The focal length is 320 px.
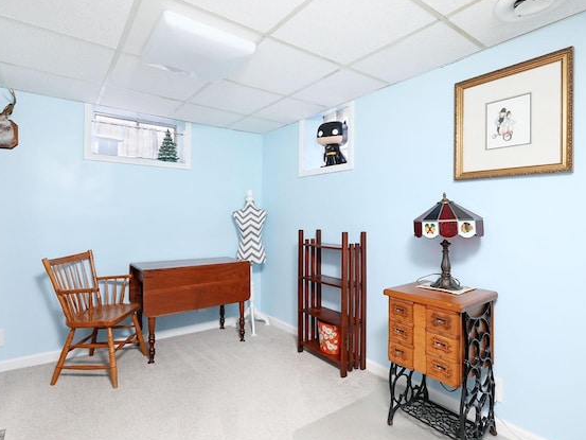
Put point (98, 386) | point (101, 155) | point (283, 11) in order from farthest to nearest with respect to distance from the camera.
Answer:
point (101, 155)
point (98, 386)
point (283, 11)

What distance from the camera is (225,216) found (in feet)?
11.6

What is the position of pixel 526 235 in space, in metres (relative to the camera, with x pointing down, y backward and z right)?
(0.08, -1.77, 1.23)

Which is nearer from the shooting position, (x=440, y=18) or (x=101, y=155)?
(x=440, y=18)

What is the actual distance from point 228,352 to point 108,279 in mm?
1194

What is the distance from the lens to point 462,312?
1606 mm

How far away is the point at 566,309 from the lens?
5.38 feet

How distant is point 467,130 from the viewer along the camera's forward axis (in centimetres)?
199

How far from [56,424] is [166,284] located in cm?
108

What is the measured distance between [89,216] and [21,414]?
1.47 metres

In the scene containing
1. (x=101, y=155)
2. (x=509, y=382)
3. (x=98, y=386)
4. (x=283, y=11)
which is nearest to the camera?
(x=283, y=11)

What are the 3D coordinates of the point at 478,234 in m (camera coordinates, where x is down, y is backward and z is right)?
(0.08, -1.82, 1.01)

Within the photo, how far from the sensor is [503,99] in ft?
6.01

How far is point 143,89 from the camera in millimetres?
2396

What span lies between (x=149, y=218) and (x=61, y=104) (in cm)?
117

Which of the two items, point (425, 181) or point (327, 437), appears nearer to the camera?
point (327, 437)

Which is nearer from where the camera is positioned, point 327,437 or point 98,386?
point 327,437

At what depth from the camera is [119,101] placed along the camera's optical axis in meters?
2.62

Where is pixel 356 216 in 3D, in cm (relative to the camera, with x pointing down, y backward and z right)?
(-3, -268, 52)

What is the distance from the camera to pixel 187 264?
283cm

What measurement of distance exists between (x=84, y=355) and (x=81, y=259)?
2.66 feet

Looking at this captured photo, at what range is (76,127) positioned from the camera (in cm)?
264

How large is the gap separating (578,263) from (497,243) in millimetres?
349
